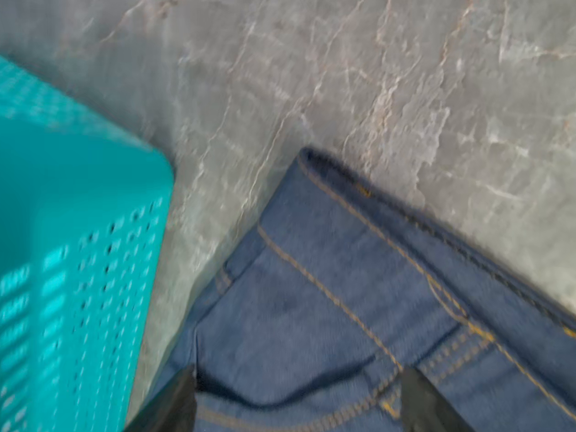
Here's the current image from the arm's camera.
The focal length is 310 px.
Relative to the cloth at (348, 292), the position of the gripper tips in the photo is lower.
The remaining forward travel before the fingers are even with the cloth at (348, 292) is 0.048 meters.
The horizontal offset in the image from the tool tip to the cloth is 0.026 meters to the right.
